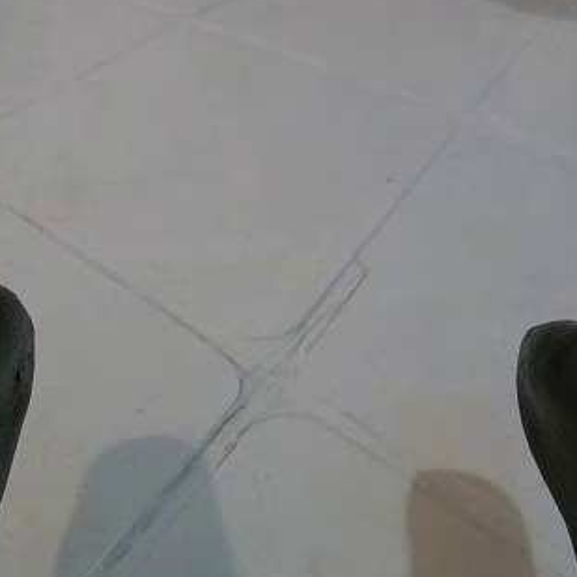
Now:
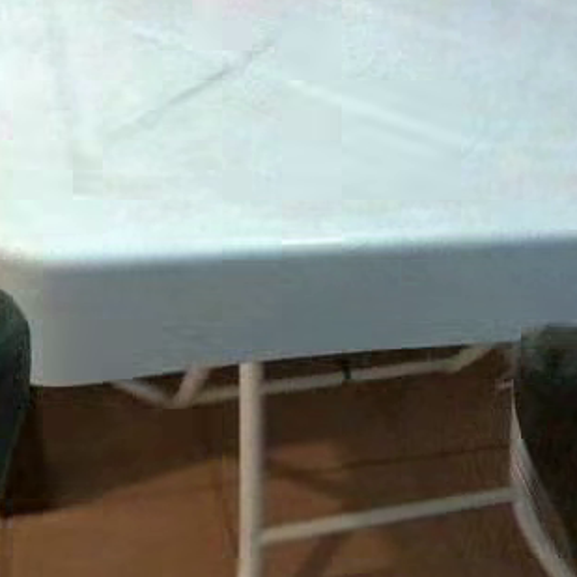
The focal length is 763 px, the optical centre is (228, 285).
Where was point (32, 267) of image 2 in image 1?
out of view
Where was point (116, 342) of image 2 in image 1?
out of view
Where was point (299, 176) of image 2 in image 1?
out of view
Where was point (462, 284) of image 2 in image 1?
out of view
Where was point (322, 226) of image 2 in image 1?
out of view
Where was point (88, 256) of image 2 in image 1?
out of view
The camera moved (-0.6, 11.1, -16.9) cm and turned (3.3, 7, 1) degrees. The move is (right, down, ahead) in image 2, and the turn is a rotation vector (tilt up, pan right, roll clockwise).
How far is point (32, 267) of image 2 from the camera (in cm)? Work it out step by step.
In image 1: out of view, so can't triangulate
Depth ≈ 19.7 cm
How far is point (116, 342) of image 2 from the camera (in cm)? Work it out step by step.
In image 1: out of view, so can't triangulate
Depth ≈ 21.0 cm
